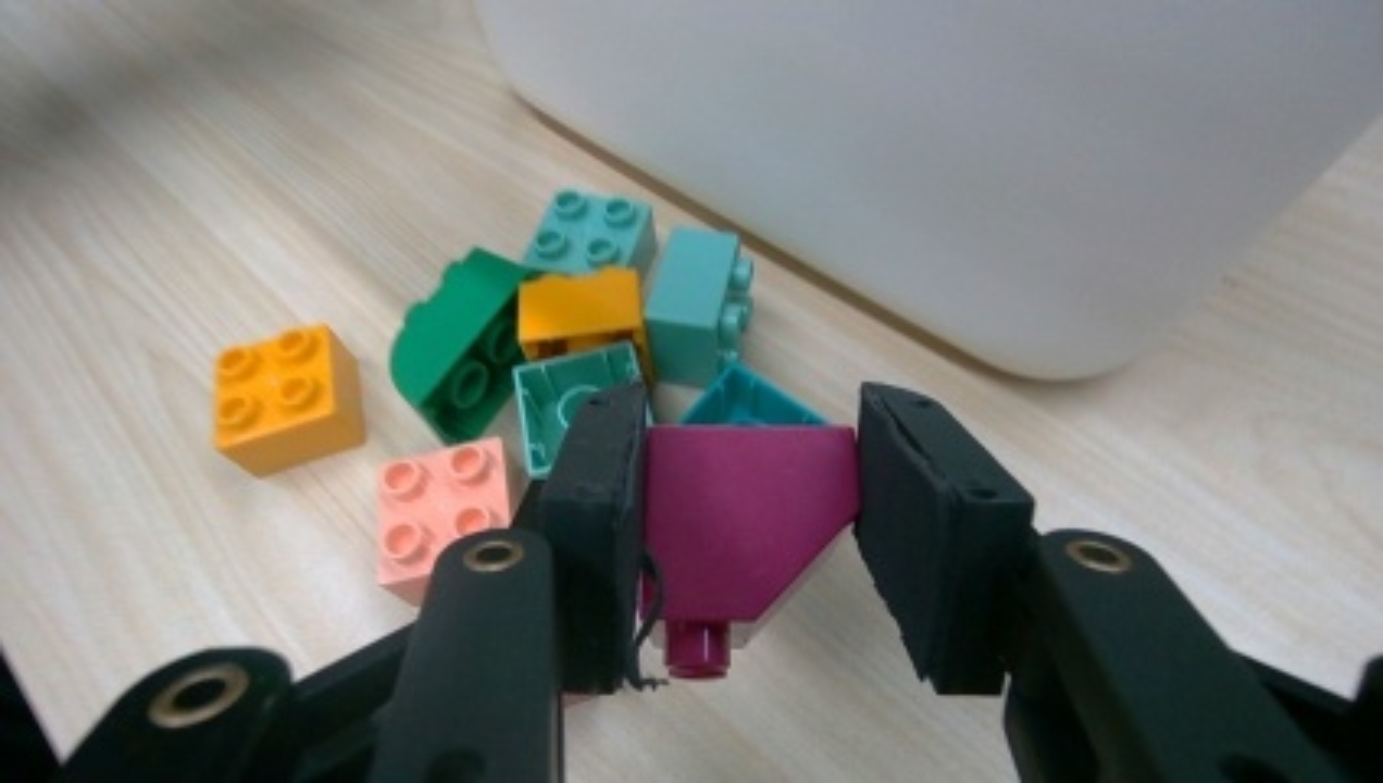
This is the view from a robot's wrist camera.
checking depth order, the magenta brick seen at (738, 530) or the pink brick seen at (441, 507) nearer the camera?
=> the magenta brick
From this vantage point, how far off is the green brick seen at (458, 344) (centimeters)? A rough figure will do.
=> 18 centimeters
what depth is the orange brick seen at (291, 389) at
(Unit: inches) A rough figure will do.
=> 7 inches
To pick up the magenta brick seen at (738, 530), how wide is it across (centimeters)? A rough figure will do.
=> 2 centimeters
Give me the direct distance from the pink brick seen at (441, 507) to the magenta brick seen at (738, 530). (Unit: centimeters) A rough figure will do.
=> 10 centimeters
